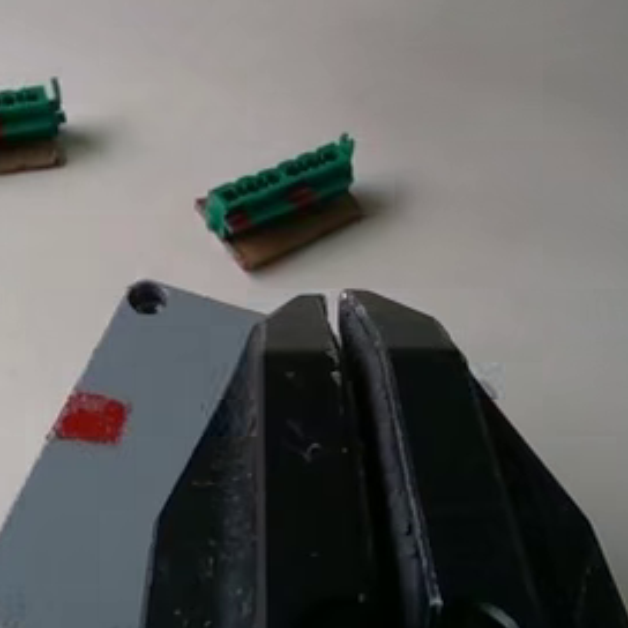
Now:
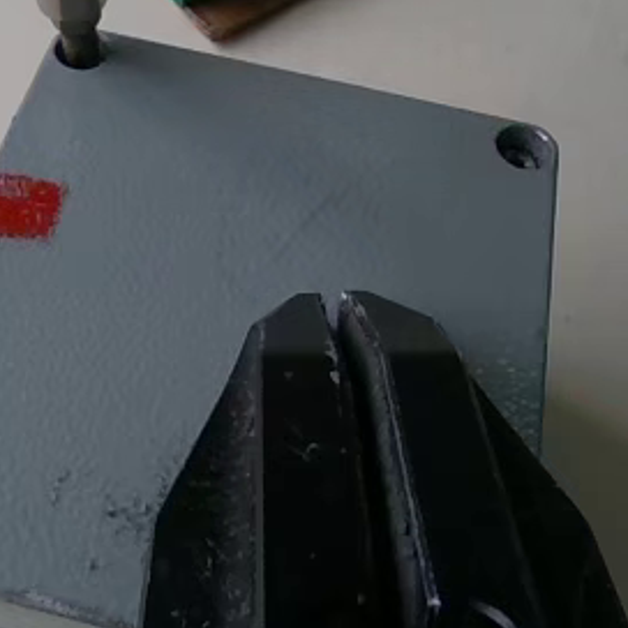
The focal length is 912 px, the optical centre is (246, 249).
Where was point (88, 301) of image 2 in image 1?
[142, 491]
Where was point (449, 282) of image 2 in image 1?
hidden
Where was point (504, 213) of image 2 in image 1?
hidden
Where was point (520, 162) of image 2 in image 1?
hidden
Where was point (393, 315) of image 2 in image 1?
on the gripper
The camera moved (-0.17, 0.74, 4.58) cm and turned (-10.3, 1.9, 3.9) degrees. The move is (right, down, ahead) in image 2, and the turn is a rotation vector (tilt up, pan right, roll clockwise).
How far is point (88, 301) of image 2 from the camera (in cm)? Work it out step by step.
Same point in image 1: (142, 491)
Lens distortion: small
Without the rotation = (142, 491) rotated by (10.3, -1.9, -3.9) degrees = (126, 330)
Parallax in x = 126 - 88 = 38 px
Pixels from centre = 126 - 246 = -120 px
Depth = (focal length * move right - pixels from centre * move ahead) / parallax = (912 * (-0.17) - (-120) * 4.58) / 38 = (-155.04 - (-549.6)) / 38 = 394.56 / 38 = 10.4 cm
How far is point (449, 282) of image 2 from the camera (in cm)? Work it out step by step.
Same point in image 1: hidden, so can't triangulate
Depth ≈ 10.9 cm
